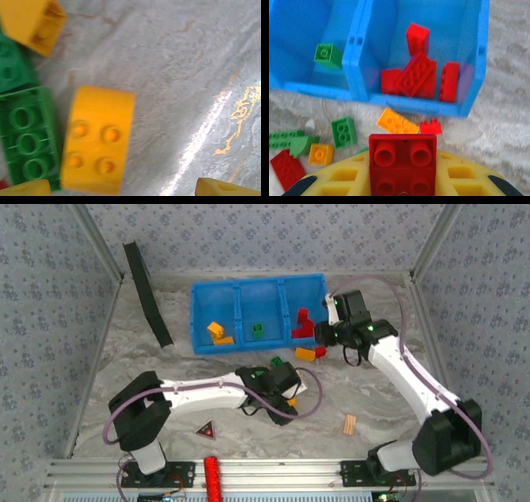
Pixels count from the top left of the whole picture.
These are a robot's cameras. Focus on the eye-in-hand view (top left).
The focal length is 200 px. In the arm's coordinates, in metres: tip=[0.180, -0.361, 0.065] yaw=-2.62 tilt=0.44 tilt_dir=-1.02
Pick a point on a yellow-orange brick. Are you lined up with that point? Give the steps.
Yellow-orange brick: at (97, 140)
Where the gripper would land: (122, 181)
Error right in the image ≈ -0.013 m
Error up in the image ≈ 0.022 m
Image right, in the arm's axes = (cos(yaw), sin(yaw)) = (cos(-2.62), sin(-2.62)) = (-0.867, -0.498)
Image up, in the arm's axes = (-sin(yaw), cos(yaw)) = (0.498, -0.867)
Move = error right · image right + error up · image up = -0.013 · (-0.867, -0.498) + 0.022 · (0.498, -0.867) = (0.022, -0.013) m
Target = tip + move = (0.180, -0.361) + (0.022, -0.013) = (0.202, -0.374) m
Distance to move = √(0.022² + (-0.013)²) = 0.026 m
Lined up (within 0.02 m)? 0.026 ≥ 0.02, so no
